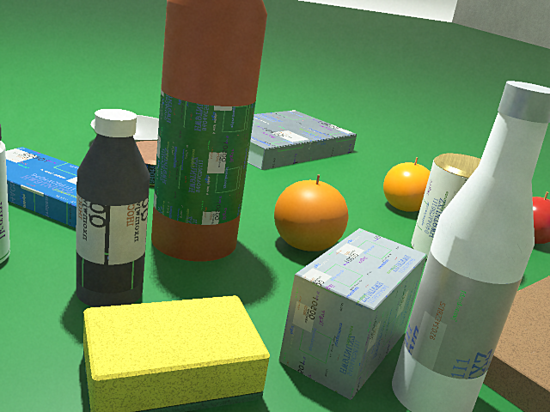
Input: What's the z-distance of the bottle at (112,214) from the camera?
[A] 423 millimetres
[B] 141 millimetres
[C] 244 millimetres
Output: [A] 423 millimetres
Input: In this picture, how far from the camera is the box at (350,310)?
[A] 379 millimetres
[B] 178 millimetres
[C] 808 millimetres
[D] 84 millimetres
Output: [A] 379 millimetres
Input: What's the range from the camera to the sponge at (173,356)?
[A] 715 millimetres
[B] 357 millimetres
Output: [B] 357 millimetres
